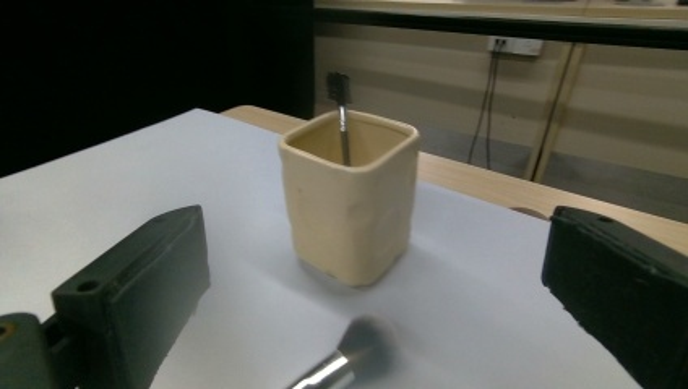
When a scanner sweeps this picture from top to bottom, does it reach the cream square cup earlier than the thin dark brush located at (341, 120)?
no

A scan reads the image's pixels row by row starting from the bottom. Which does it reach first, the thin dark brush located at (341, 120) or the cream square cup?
the cream square cup

